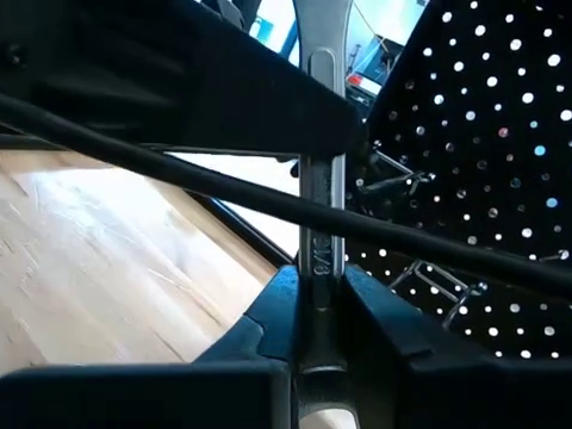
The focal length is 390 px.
The estimated depth of the point at <400, 322> from the camera is 2.8 inches.
Ranking the point at <335, 167> and the point at <398, 285> by depth, the farther comes out as the point at <398, 285>.
Weighing the point at <334, 293> against the point at <268, 396> for camera distance, the nearer is the point at <268, 396>.
From where the picture was taken, the point at <442, 162> is about 11.4 inches away.
The estimated depth of the point at <399, 126> from the camera is 11.8 inches.
